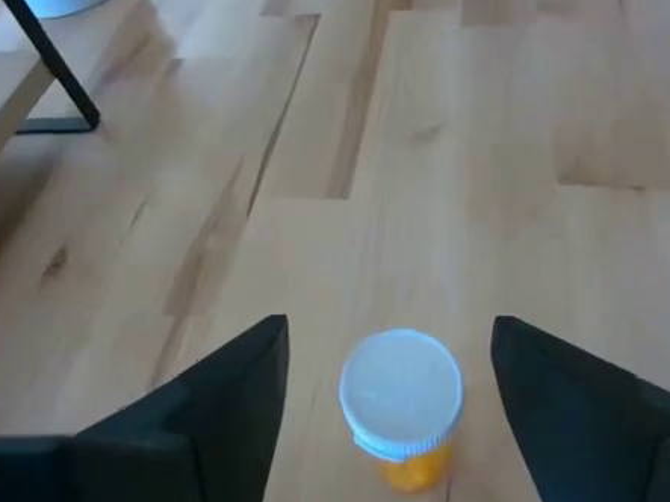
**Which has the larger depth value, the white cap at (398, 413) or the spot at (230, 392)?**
the white cap at (398, 413)

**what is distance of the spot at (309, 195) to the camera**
8.7 in

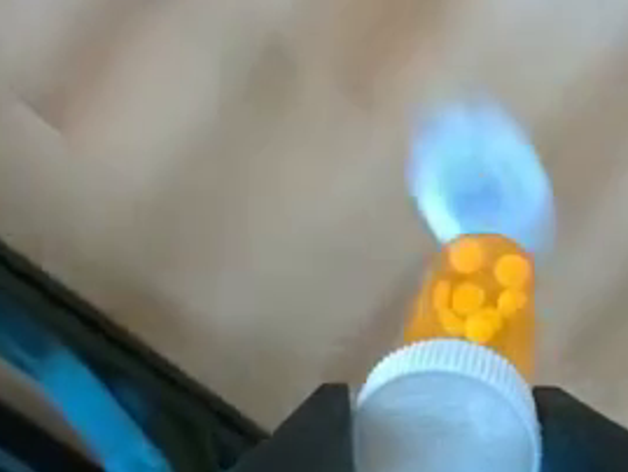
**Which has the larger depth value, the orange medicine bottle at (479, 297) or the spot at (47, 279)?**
the spot at (47, 279)

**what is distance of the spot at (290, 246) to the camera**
11.0 in

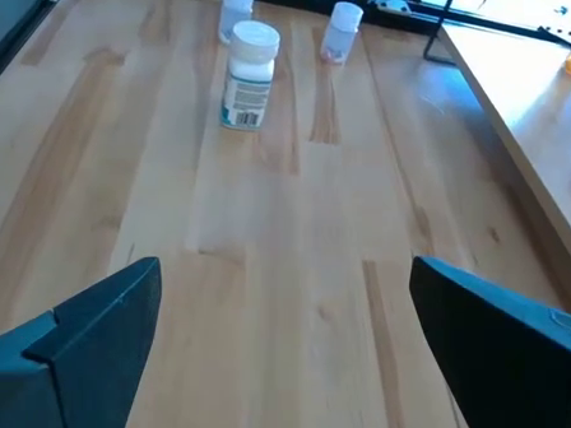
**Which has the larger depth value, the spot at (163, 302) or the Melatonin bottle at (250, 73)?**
the Melatonin bottle at (250, 73)

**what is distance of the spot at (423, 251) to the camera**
13.2 in

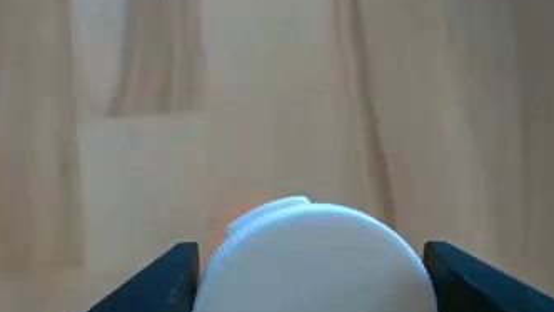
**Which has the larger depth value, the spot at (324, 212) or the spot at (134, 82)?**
the spot at (134, 82)

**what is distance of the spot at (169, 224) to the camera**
6.6 in

